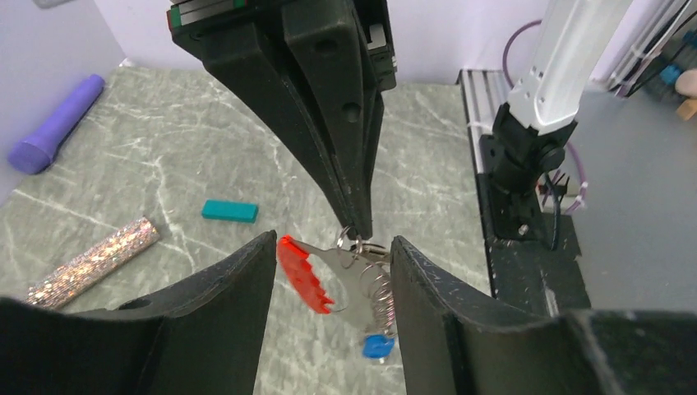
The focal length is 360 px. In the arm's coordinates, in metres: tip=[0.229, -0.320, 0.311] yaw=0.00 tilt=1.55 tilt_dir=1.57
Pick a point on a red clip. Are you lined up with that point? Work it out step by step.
Red clip: pixel (296, 267)
Spot straight below the gripper: (350, 383)
Error right in the picture ≈ -0.032 m
Error up in the picture ≈ 0.034 m
Picture right, in the arm's axes = (cos(yaw), sin(yaw)) = (cos(0.00), sin(0.00)) = (1.000, 0.000)
Picture up, in the arm's axes = (-sin(yaw), cos(yaw)) = (0.000, 1.000)
Move = error right × picture right + error up × picture up = -0.032 × (1.000, 0.000) + 0.034 × (0.000, 1.000) = (-0.032, 0.034) m
Goal = tip + move = (0.229, -0.320) + (-0.032, 0.034) = (0.197, -0.286) m
Length of the move = √((-0.032)² + 0.034²) = 0.047 m
Lined up (within 0.02 m)? 0.047 ≥ 0.02, so no
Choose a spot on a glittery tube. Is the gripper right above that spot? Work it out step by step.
Glittery tube: pixel (90, 267)
Spot straight below the gripper: (350, 383)
Error right in the picture ≈ -0.317 m
Error up in the picture ≈ 0.118 m
Picture right, in the arm's axes = (cos(yaw), sin(yaw)) = (cos(0.00), sin(0.00)) = (1.000, 0.000)
Picture up, in the arm's axes = (-sin(yaw), cos(yaw)) = (0.000, 1.000)
Move = error right × picture right + error up × picture up = -0.317 × (1.000, 0.000) + 0.118 × (0.000, 1.000) = (-0.317, 0.118) m
Goal = tip + move = (0.229, -0.320) + (-0.317, 0.118) = (-0.088, -0.202) m
Length of the move = √((-0.317)² + 0.118²) = 0.338 m
Lined up (within 0.02 m)? 0.338 ≥ 0.02, so no
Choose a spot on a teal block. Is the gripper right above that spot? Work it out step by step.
Teal block: pixel (223, 210)
Spot straight below the gripper: (350, 383)
Error right in the picture ≈ -0.180 m
Error up in the picture ≈ 0.217 m
Picture right, in the arm's axes = (cos(yaw), sin(yaw)) = (cos(0.00), sin(0.00)) = (1.000, 0.000)
Picture up, in the arm's axes = (-sin(yaw), cos(yaw)) = (0.000, 1.000)
Move = error right × picture right + error up × picture up = -0.180 × (1.000, 0.000) + 0.217 × (0.000, 1.000) = (-0.180, 0.217) m
Goal = tip + move = (0.229, -0.320) + (-0.180, 0.217) = (0.049, -0.103) m
Length of the move = √((-0.180)² + 0.217²) = 0.282 m
Lined up (within 0.02 m)? 0.282 ≥ 0.02, so no
